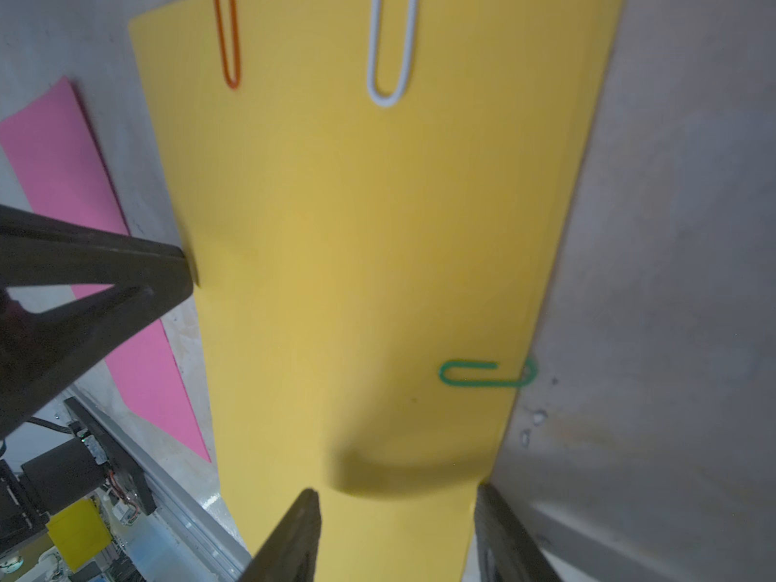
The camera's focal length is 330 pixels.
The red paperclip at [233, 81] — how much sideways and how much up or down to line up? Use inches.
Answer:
left 1.8 inches and up 3.9 inches
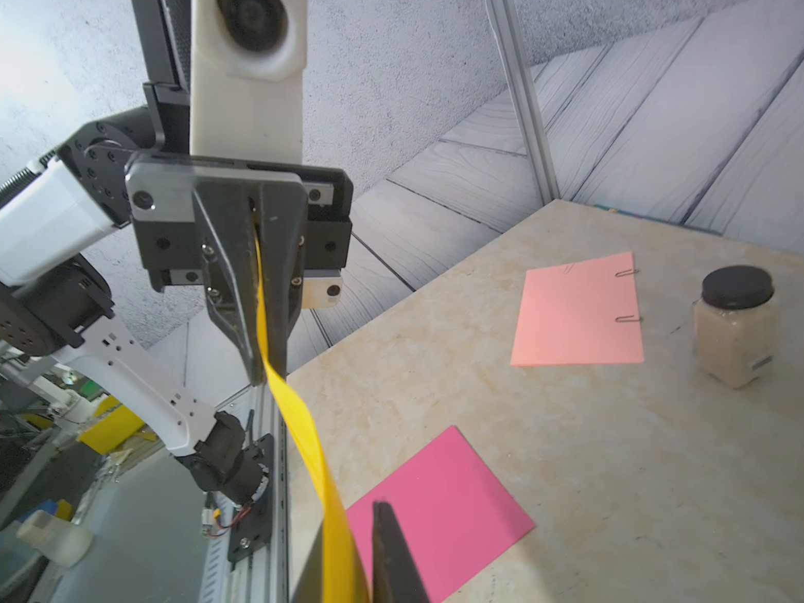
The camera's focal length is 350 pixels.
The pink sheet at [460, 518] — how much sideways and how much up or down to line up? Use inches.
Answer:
right 4.1 inches and down 10.2 inches
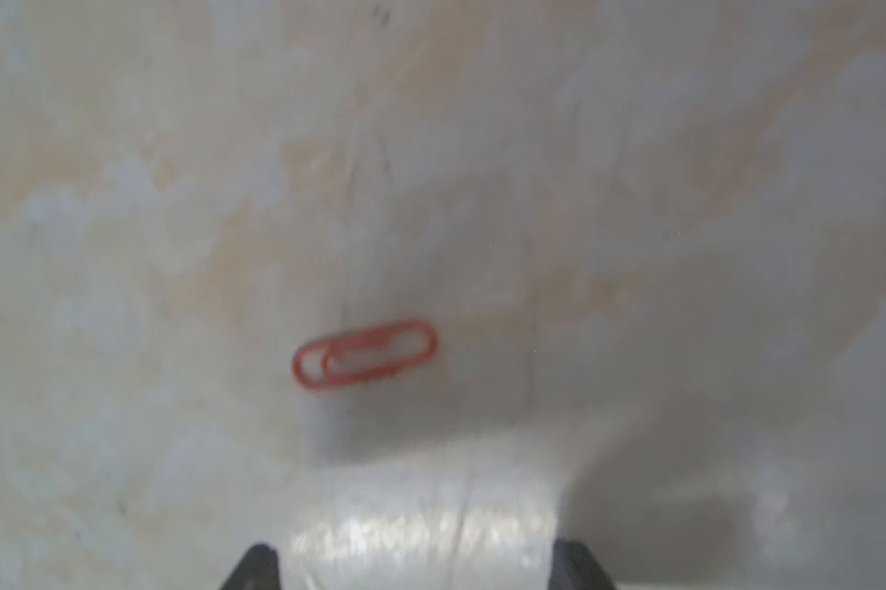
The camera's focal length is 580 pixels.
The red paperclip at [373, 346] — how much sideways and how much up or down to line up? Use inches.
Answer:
left 0.3 inches and up 1.1 inches
